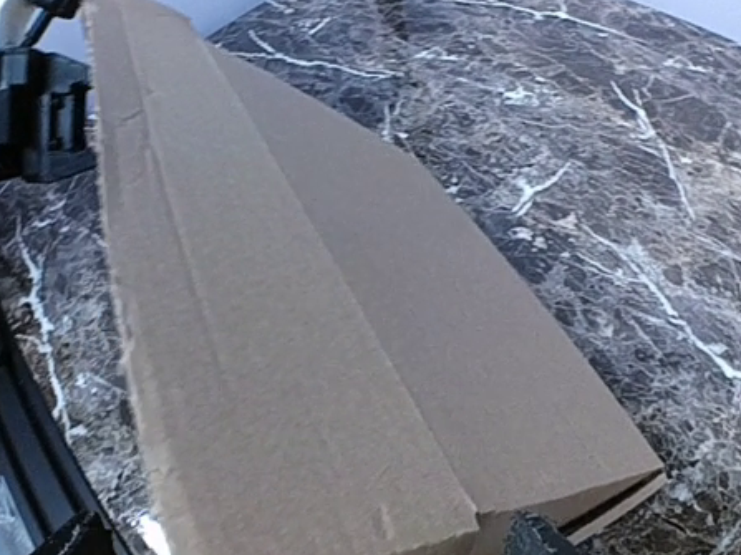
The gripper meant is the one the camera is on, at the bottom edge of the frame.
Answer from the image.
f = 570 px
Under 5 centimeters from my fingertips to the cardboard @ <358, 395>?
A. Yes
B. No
A

